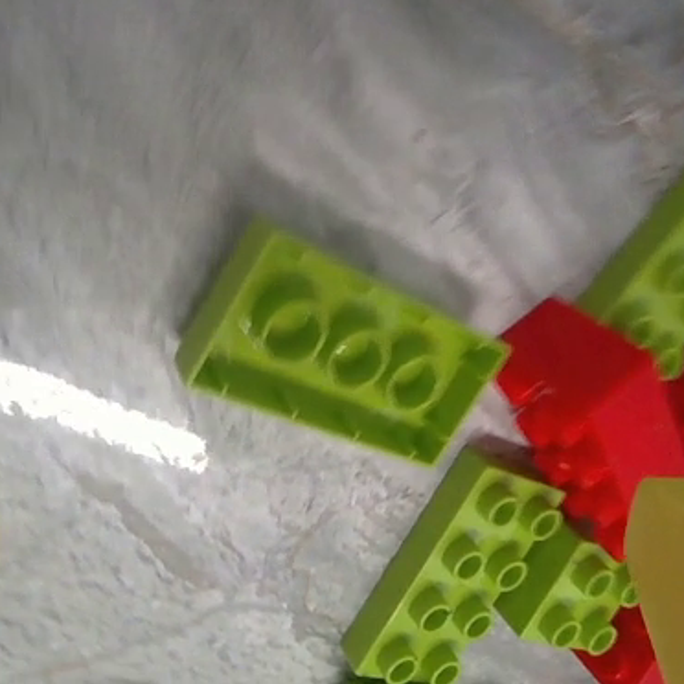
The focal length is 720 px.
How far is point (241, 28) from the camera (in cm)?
12.2
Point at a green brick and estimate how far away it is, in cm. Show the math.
Position in the image: (298, 337)
Opposite edges: (305, 423), (377, 282)
Size in the image = √((377 - 305)² + (423 - 282)²) = 158 px
Actual size ≈ 3.1 cm
Depth = focal length · actual size / size in the image = 720 · 3.1 / 158 = 14.1 cm
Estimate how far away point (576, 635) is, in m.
0.185
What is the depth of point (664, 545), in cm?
8.4
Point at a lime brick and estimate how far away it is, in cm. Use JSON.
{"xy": [458, 563], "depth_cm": 17.2}
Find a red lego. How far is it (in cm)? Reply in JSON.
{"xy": [585, 392], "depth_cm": 14.8}
